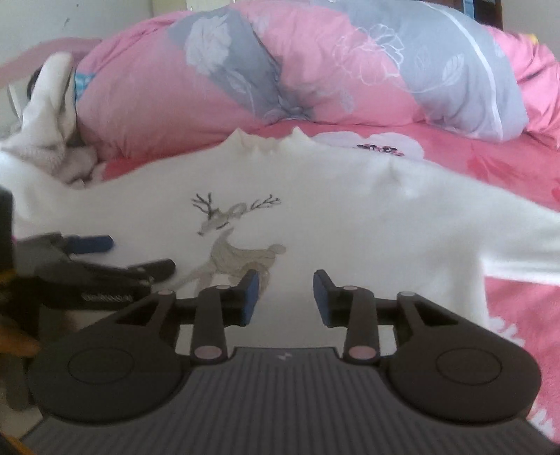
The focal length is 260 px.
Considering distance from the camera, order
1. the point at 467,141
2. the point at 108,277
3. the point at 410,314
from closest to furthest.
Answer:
the point at 410,314
the point at 108,277
the point at 467,141

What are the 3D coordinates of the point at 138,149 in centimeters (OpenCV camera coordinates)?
(-26.1, -12.0, 40.0)

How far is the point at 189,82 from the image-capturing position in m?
0.357

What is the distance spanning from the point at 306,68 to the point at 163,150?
0.275 meters

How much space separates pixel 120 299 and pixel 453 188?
32.1 centimetres

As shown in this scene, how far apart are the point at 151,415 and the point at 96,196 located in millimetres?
414

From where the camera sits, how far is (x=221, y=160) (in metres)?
0.349

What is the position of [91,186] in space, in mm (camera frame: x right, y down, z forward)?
(-374, -59, 398)

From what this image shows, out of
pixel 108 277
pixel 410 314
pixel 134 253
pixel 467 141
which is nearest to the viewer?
pixel 410 314

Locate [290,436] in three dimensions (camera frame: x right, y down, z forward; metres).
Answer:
(0.001, 0.037, 0.032)

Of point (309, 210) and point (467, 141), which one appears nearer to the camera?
point (309, 210)

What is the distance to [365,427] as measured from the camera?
0.109 feet

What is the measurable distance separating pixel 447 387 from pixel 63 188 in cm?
56.5

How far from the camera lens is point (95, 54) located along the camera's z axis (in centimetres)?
34.5

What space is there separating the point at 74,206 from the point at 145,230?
0.719 feet

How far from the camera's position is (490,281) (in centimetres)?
14.8

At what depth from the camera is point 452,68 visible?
280 mm

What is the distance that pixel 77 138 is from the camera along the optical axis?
0.416 m

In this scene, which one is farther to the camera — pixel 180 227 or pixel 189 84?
pixel 189 84

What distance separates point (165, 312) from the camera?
0.072 m

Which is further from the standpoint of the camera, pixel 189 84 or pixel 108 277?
pixel 189 84

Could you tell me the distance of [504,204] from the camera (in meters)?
0.217

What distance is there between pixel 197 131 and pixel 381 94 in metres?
0.303
